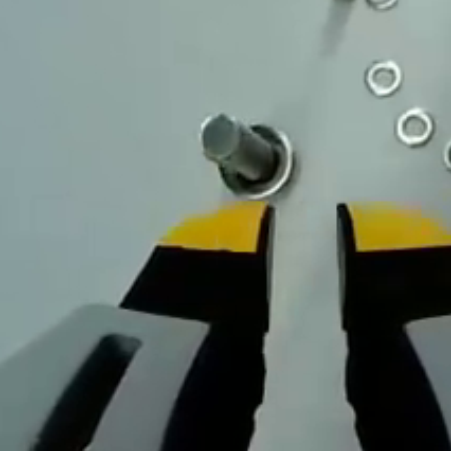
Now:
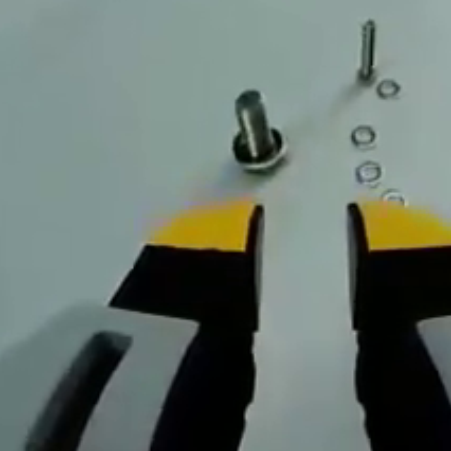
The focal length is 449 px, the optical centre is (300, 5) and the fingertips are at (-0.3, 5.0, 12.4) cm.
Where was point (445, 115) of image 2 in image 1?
out of view
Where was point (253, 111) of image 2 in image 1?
[233, 143]
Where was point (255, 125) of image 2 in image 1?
[243, 154]
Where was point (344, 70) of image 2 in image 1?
out of view
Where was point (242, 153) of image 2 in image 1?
[238, 182]
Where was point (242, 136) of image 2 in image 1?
[231, 169]
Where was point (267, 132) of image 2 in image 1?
[261, 147]
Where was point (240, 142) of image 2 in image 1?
[232, 172]
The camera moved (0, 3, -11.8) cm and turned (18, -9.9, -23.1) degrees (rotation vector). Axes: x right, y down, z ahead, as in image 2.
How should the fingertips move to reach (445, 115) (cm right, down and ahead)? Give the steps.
Same point in image 1: out of view, so can't triangulate
Depth by eye ≈ 32.9 cm
Right of the camera ≈ 11.3 cm
Down from the camera ≈ 8.5 cm
Offset = (right, down, depth) − fingertips = (11.3, 8.5, 32.9) − (-0.3, 5.0, 12.4) = (11.6, 3.5, 20.5) cm
If I closed now, would that point be between the fingertips? no
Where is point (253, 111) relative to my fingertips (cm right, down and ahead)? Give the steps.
Same point in image 1: (233, 143)
Lens distortion: small
Corrected for the turn = (233, 143) rotated by (-18, 9.9, 23.1) degrees = (220, 282)
Parallax in y = 282 − 111 = 171 px
Pixels from centre = 282 − 5 = 277 px
Depth = (focal length × move down − pixels from centre × move ahead) / parallax = (449 × 3 − 277 × (-11.8)) / 171 = (1347 − (-3268.6)) / 171 = 4615.6 / 171 = 27.0 cm
Right of the camera = (x − centre x) × depth / focal length = (253 − 300) × 27.0 / 449 = -2.8 cm
Down from the camera = (y − centre y) × depth / focal length = (111 − 5) × 27.0 / 449 = 6.4 cm
Offset = (right, down, depth) − fingertips = (-2.8, 6.4, 27.0) − (-0.3, 5.0, 12.4) = (-2.5, 1.4, 14.6) cm
If I closed now, would that point be between the fingertips? no
